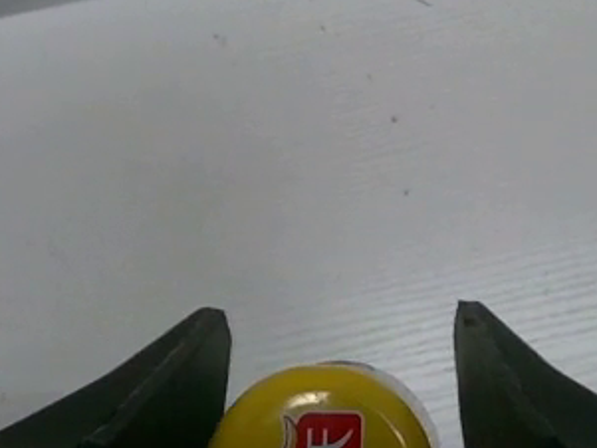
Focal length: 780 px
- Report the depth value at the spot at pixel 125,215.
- 32.1 cm
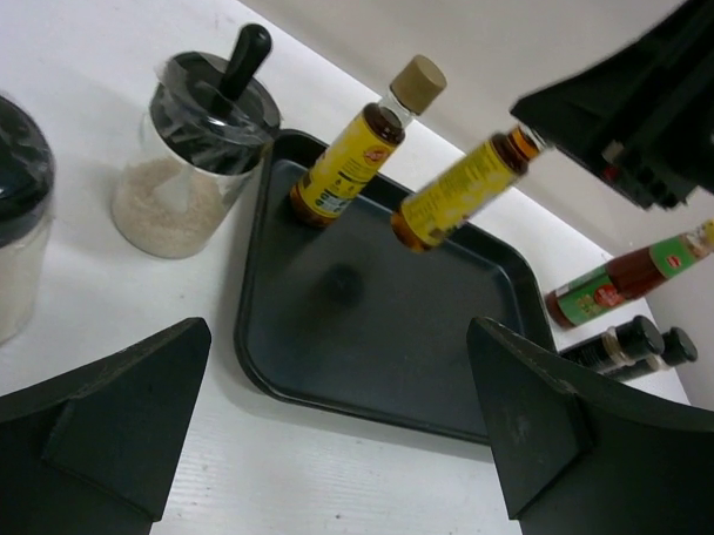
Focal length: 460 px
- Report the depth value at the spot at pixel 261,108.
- 24.0 cm
